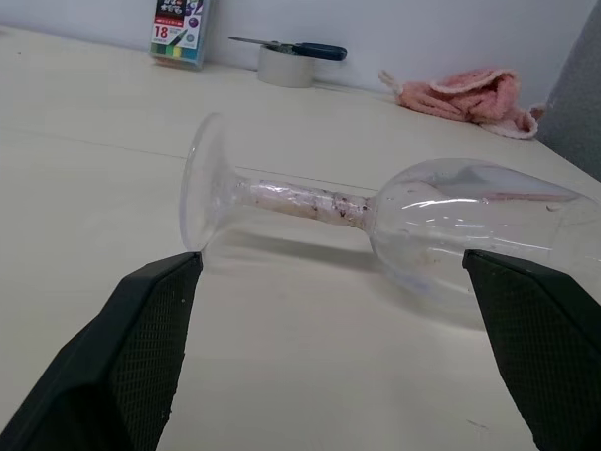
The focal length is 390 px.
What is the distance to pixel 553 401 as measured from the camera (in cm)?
6.9

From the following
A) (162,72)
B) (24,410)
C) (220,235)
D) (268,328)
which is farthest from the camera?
(162,72)

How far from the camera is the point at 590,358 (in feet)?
0.20

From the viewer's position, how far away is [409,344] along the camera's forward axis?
16.4cm

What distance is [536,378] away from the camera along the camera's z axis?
2.88 inches

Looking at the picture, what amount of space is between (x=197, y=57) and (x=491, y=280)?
0.55 metres

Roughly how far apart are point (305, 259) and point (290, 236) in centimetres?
2.1

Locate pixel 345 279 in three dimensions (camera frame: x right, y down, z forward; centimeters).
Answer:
(2.2, 2.7, 19.4)

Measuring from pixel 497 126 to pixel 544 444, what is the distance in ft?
1.91

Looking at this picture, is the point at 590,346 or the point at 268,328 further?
the point at 268,328

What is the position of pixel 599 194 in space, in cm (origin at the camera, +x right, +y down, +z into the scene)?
(31.7, -3.3, 41.5)

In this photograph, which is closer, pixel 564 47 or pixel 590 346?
pixel 590 346

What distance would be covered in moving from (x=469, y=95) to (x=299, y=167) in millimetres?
390

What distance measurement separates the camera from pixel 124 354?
2.35 inches

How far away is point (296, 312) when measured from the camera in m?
0.17

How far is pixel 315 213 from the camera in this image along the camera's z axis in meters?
0.20

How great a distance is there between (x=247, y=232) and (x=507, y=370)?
0.15 metres

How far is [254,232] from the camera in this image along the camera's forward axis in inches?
8.55

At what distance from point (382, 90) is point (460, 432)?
61.6 cm

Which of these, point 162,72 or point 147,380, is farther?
point 162,72

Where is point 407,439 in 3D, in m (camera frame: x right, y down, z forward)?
(0.033, 0.067, 0.121)

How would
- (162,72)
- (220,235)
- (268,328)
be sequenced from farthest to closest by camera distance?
(162,72)
(220,235)
(268,328)

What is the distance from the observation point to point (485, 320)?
9.4 cm
